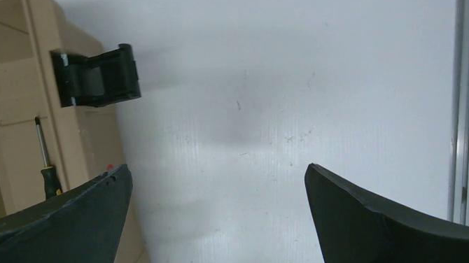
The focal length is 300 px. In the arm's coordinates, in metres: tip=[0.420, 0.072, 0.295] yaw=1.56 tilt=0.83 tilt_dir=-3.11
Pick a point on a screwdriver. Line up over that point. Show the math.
Screwdriver: at (49, 169)
Going straight down, the gripper lands at: (230, 135)
Gap right in the image ≈ -0.259 m
Gap up in the image ≈ -0.049 m
Image right, in the arm's axes = (cos(yaw), sin(yaw)) = (cos(1.56), sin(1.56)) = (0.011, 1.000)
Image up, in the arm's axes = (-sin(yaw), cos(yaw)) = (-1.000, 0.011)
Move = gap right × image right + gap up × image up = -0.259 × (0.011, 1.000) + (-0.049) × (-1.000, 0.011) = (0.046, -0.260) m
Goal = tip + move = (0.420, 0.072) + (0.046, -0.260) = (0.466, -0.188) m
Length of the move = √(0.046² + (-0.260)²) = 0.264 m
Lined up already (within 0.02 m)? 0.264 ≥ 0.02, so no
